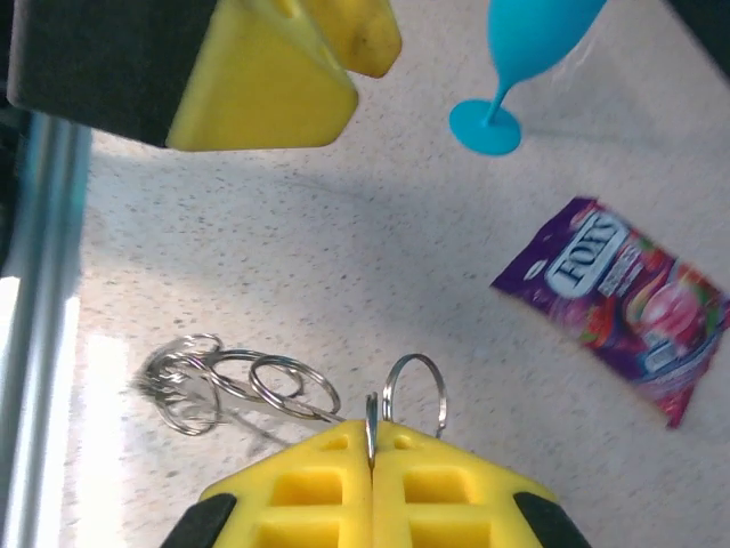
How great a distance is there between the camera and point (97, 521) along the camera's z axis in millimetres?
255

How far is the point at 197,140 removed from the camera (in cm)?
9.0

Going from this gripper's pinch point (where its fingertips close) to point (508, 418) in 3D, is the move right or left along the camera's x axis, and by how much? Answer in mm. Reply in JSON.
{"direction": "right", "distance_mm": 99}

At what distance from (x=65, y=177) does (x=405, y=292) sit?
0.956 feet

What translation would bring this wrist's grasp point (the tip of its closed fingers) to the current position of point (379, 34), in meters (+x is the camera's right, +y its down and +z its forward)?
(0.003, -0.119, 0.061)

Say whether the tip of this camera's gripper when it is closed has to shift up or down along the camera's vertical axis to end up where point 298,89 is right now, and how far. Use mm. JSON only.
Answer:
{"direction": "up", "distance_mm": 73}

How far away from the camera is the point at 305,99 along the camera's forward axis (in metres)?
0.094

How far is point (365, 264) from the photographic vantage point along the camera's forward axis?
0.357m

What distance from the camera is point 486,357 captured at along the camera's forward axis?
33.5 centimetres

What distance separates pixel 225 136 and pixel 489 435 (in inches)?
11.07

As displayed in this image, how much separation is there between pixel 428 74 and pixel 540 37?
0.165 m

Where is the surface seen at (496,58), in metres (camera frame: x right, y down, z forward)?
(0.107, -0.181, 0.366)

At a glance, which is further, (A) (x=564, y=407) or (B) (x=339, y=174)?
(B) (x=339, y=174)

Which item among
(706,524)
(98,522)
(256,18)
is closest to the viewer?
(256,18)

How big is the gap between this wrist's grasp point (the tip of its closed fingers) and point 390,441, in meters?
0.014

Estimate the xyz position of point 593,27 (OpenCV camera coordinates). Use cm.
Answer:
(28.6, -31.5, 55.6)

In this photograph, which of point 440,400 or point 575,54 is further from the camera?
point 575,54

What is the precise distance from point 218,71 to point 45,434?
11.46 inches

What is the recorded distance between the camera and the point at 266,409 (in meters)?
0.296

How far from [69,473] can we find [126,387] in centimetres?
5.6

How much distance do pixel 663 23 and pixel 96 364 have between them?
751 millimetres

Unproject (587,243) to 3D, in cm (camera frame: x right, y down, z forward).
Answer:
(18.0, -2.8, 36.1)

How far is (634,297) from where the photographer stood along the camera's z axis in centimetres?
34.3

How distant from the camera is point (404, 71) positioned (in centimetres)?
46.9

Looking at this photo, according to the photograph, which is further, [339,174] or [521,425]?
[339,174]

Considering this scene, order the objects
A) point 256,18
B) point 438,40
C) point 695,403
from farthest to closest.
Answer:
point 438,40, point 695,403, point 256,18

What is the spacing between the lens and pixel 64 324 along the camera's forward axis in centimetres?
30.6
